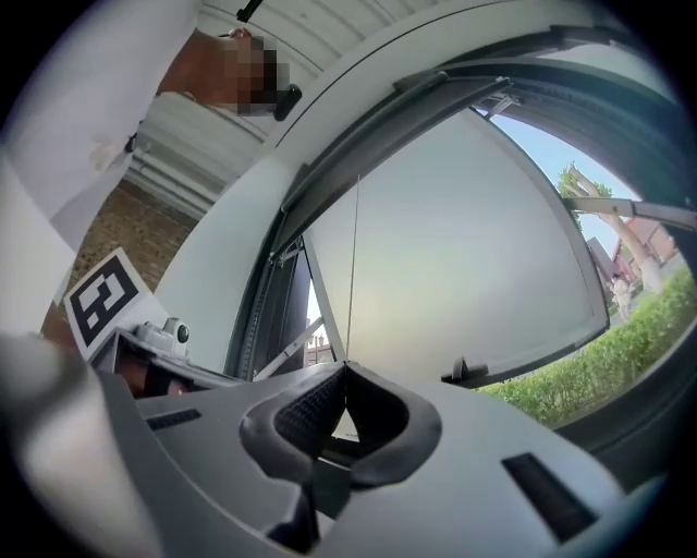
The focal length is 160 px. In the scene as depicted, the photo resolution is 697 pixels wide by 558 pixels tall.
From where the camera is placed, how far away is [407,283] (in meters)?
0.450

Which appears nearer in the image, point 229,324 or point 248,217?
point 229,324

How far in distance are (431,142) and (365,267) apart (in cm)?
47.9

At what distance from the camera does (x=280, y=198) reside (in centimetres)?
80.8

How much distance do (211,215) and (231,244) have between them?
0.467 ft

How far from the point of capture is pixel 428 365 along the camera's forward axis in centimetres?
38.7

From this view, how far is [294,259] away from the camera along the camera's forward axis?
2.109 ft

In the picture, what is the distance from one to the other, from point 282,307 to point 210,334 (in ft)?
0.746

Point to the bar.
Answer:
(435, 81)

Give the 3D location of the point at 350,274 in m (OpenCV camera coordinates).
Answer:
(0.010, -0.022, 0.578)

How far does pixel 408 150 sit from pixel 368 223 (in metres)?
0.297

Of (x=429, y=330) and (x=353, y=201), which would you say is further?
(x=353, y=201)

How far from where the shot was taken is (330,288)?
63.0 centimetres

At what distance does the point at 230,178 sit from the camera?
53.45 inches

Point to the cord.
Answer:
(352, 274)

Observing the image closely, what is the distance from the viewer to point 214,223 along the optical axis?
0.479 meters

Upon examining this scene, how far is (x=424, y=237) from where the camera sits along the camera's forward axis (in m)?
0.428

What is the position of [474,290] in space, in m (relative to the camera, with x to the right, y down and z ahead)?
(0.307, 0.024, 0.342)

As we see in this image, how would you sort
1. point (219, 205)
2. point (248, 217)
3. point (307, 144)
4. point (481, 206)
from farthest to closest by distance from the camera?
1. point (307, 144)
2. point (248, 217)
3. point (219, 205)
4. point (481, 206)
